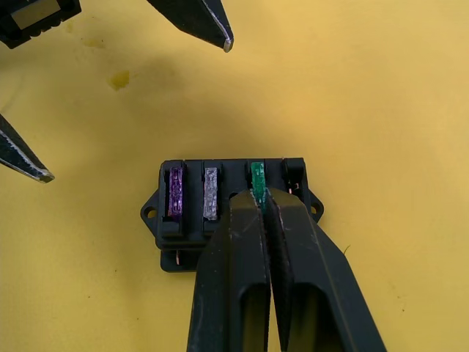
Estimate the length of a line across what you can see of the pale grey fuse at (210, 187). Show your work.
Actual size ≈ 2.2 cm
Opposite edges: (210, 168), (210, 219)
Size in the image = 219 - 168 = 51 px
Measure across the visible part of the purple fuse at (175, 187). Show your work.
Actual size ≈ 2.2 cm
Opposite edges: (175, 167), (175, 218)
Size in the image = 218 - 167 = 51 px
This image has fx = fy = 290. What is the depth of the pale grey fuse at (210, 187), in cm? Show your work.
Distance from the camera = focal length · actual size / size in the image = 290 · 2.2 / 51 = 12.5 cm
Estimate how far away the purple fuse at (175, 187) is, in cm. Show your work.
Distance from the camera = focal length · actual size / size in the image = 290 · 2.2 / 51 = 12.5 cm
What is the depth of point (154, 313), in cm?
12.1
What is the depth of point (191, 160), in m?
0.129
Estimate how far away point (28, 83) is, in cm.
15.8
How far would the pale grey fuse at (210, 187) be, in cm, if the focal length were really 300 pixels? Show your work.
Distance from the camera = focal length · actual size / size in the image = 300 · 2.2 / 51 = 12.9 cm
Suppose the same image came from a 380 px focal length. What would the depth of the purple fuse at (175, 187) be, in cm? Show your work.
Distance from the camera = focal length · actual size / size in the image = 380 · 2.2 / 51 = 16.4 cm
